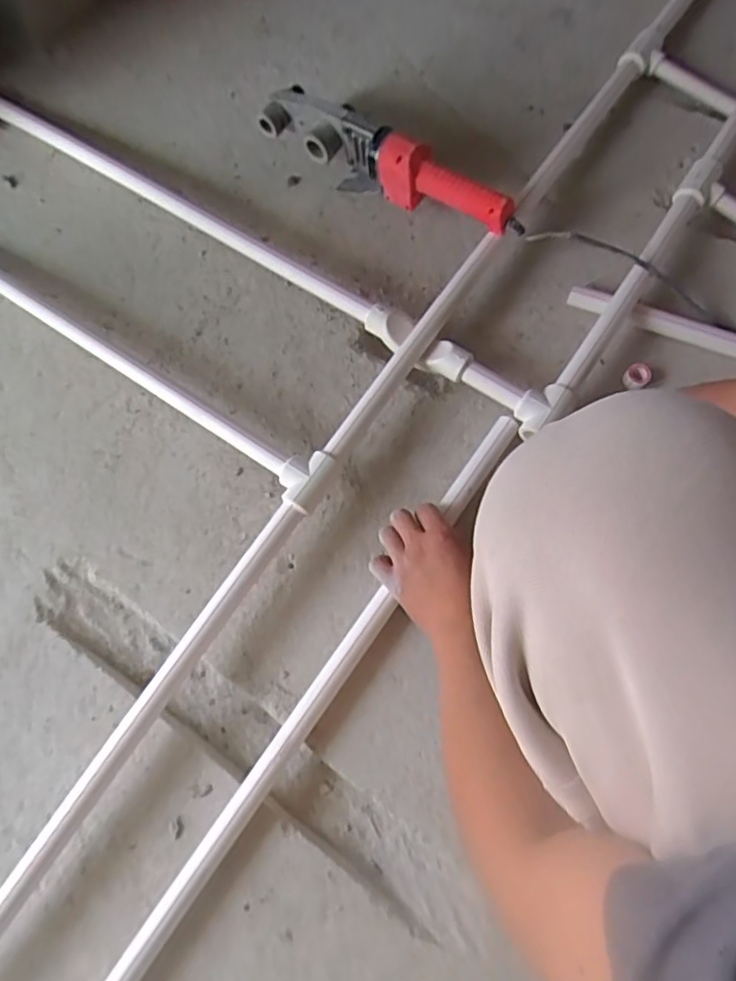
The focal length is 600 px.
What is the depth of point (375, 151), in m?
0.70
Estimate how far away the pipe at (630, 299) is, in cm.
69.4
